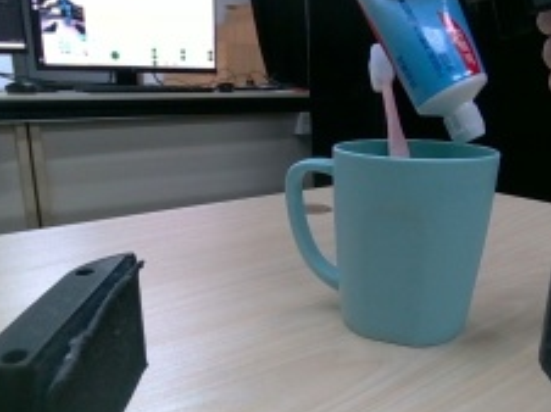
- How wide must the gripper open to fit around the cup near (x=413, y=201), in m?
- 0.108 meters.
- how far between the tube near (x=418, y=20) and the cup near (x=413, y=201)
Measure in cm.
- 9.1 centimeters.
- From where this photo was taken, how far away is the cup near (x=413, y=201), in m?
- 0.251 meters.
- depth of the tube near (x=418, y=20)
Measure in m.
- 0.261 meters.
